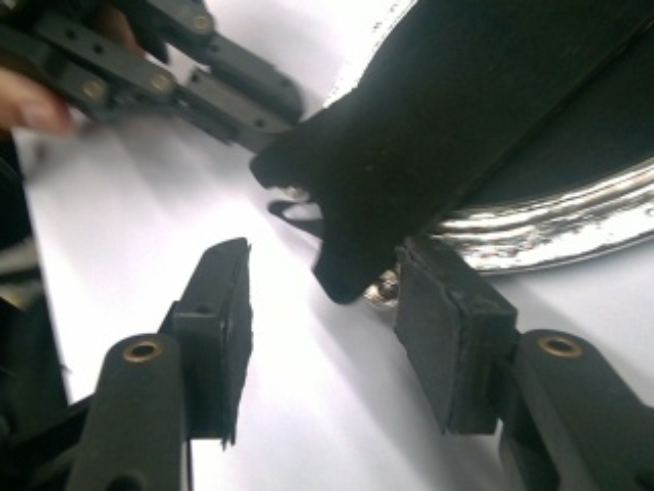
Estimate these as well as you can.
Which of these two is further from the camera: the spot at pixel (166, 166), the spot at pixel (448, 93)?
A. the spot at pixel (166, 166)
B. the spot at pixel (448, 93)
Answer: A
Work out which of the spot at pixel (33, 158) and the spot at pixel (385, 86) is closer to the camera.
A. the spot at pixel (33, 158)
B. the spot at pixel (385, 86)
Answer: B
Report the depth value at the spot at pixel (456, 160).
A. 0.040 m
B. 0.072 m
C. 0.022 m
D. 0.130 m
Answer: D
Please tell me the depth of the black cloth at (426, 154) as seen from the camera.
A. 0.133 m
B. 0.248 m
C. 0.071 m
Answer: A
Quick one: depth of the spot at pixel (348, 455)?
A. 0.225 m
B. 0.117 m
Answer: B
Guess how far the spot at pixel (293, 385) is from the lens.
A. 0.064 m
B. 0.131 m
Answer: B
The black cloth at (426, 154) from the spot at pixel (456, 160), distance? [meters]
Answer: 0.009 m.
